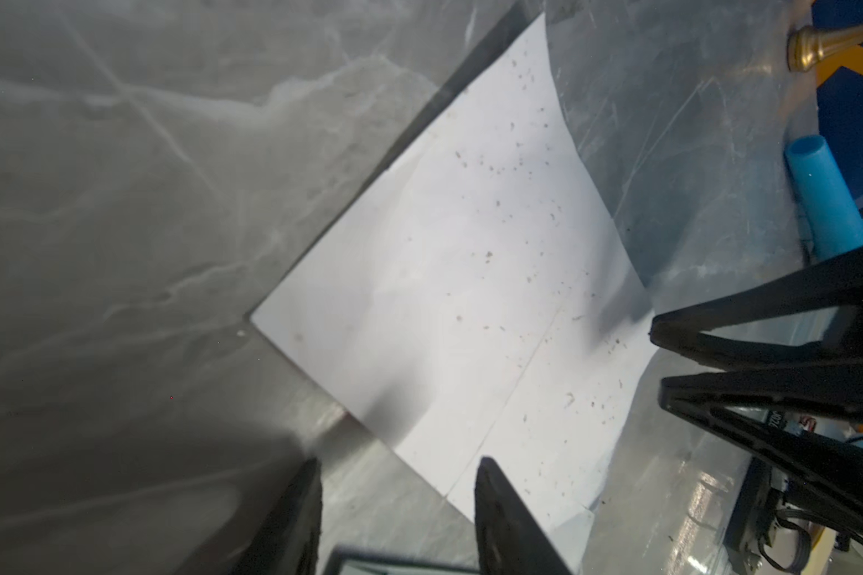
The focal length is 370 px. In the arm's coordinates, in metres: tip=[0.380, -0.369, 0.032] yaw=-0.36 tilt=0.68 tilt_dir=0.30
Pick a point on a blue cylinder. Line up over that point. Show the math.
Blue cylinder: at (824, 195)
Where the gripper would land: (377, 453)
Gap right in the image ≈ 0.400 m
Gap up in the image ≈ 0.090 m
Image right, in the arm's axes = (cos(yaw), sin(yaw)) = (cos(-0.36), sin(-0.36)) = (0.936, -0.352)
Image up, in the arm's axes = (-sin(yaw), cos(yaw)) = (0.352, 0.936)
Move = gap right × image right + gap up × image up = 0.400 × (0.936, -0.352) + 0.090 × (0.352, 0.936) = (0.406, -0.057) m
Target = tip + move = (0.380, -0.369) + (0.406, -0.057) = (0.786, -0.426) m
Distance to move = √(0.406² + (-0.057)²) = 0.410 m
Lined up to begin with (within 0.02 m)? 0.410 ≥ 0.02, so no
